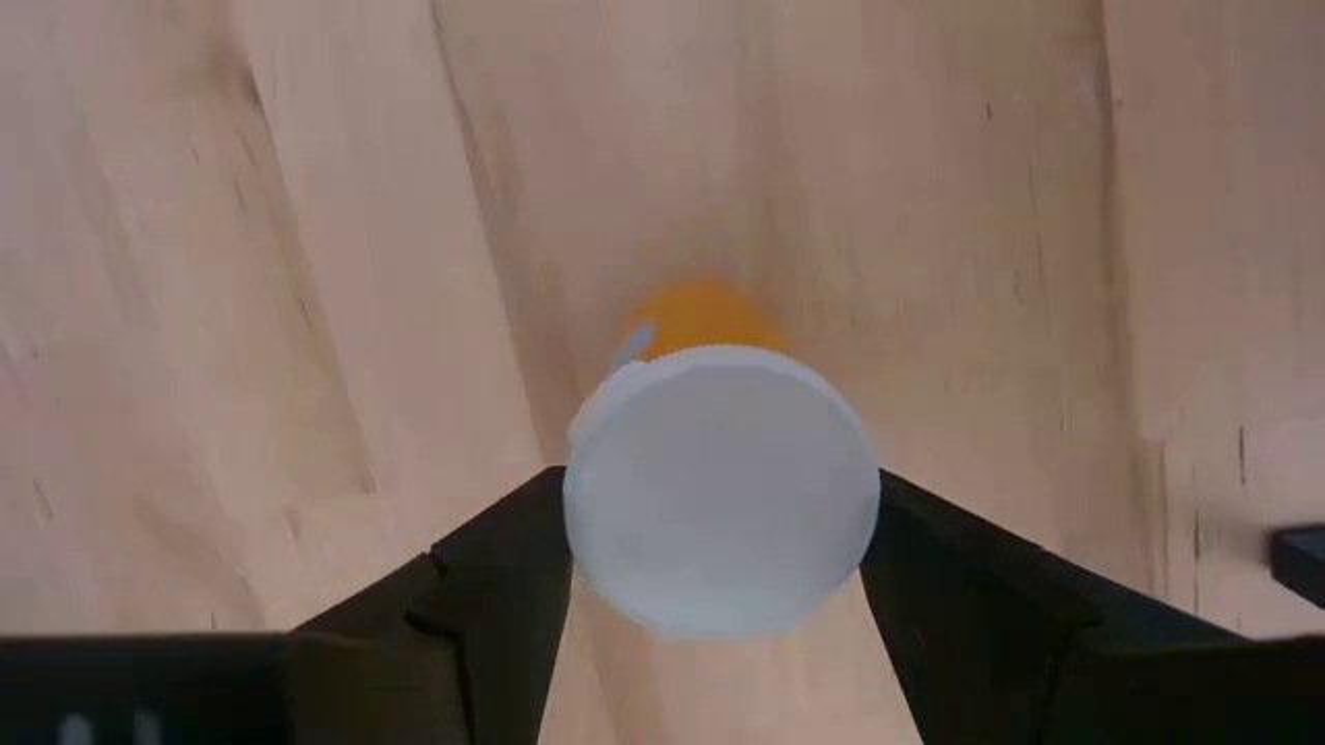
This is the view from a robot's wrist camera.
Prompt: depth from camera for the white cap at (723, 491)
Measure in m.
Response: approx. 0.093 m

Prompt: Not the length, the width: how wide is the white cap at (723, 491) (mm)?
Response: approx. 43 mm

